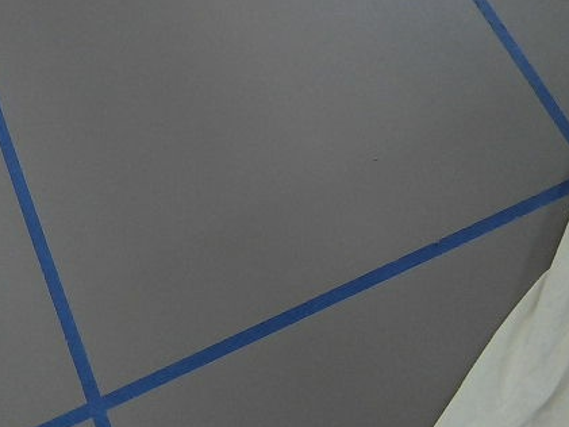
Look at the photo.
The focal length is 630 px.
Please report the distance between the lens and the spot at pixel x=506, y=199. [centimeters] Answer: Roughly 47.7 centimeters.
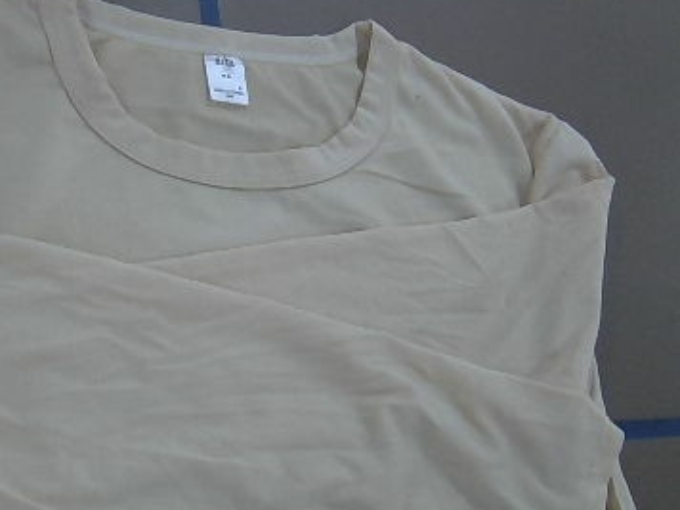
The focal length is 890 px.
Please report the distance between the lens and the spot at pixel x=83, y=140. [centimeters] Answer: Roughly 37.3 centimeters.
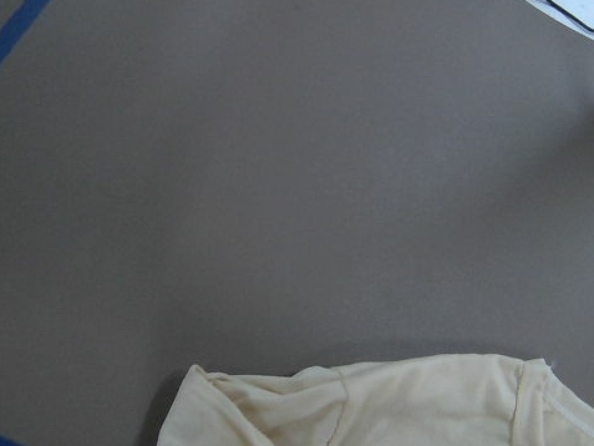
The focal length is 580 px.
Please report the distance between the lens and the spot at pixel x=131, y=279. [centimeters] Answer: Roughly 27.8 centimeters.
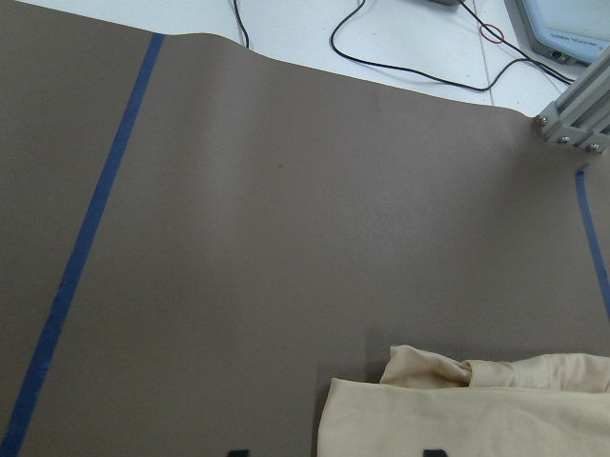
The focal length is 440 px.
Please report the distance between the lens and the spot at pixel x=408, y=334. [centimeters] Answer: Roughly 30.6 centimeters.
